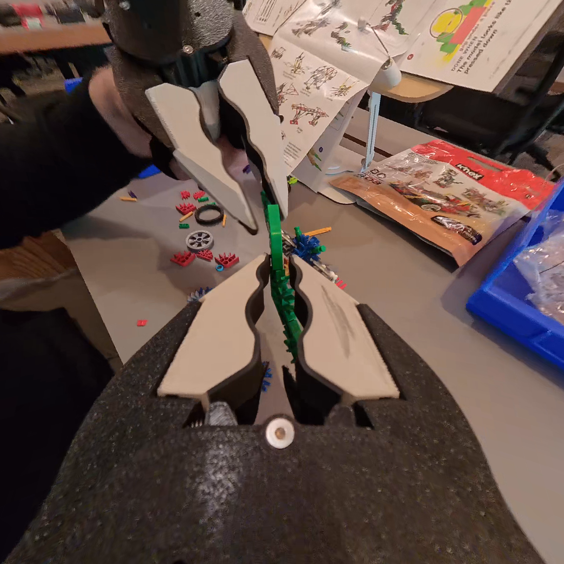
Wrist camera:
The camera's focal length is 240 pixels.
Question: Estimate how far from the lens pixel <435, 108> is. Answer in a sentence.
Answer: Pixel <435, 108> sits about 122.6 cm away.

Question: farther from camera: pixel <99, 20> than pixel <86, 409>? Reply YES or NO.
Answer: YES

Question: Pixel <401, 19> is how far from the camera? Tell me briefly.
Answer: 28.5 cm.

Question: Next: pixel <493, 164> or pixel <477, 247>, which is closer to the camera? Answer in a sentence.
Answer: The nearer one is pixel <477, 247>.

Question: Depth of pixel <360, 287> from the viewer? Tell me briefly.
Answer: 30.5 cm.

